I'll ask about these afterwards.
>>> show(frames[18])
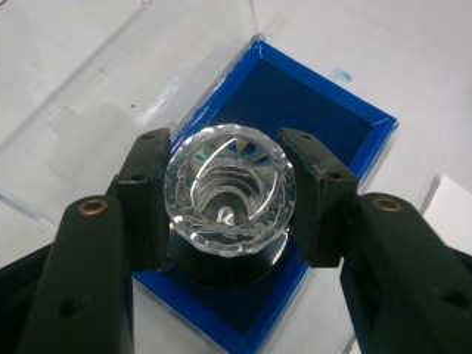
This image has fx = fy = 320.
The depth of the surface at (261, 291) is 5 inches.
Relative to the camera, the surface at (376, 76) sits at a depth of 8 inches.
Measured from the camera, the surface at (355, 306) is 3 inches away.
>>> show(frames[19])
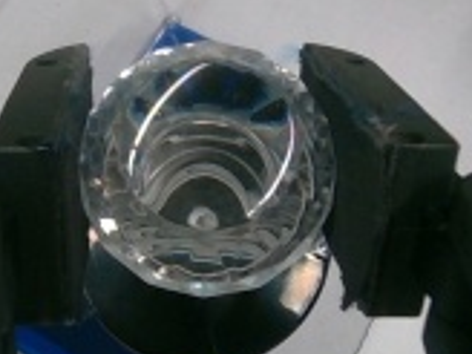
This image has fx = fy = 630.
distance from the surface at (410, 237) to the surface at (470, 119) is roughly 7 inches
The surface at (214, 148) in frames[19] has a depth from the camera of 4 inches.
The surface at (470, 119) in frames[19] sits 10 inches from the camera.
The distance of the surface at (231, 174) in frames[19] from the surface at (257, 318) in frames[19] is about 1 inch.
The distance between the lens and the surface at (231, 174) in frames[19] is 4 inches.
